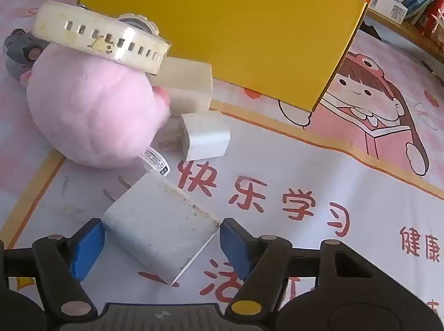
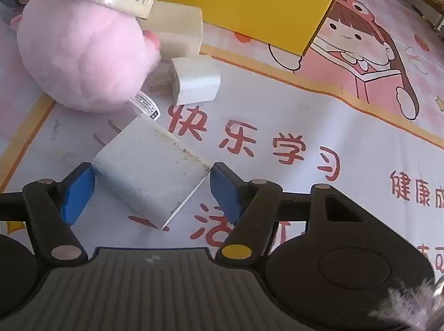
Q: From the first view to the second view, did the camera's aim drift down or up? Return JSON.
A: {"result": "down"}
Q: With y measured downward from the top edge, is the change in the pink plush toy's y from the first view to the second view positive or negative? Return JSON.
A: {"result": "negative"}
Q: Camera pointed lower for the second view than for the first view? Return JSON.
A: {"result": "yes"}
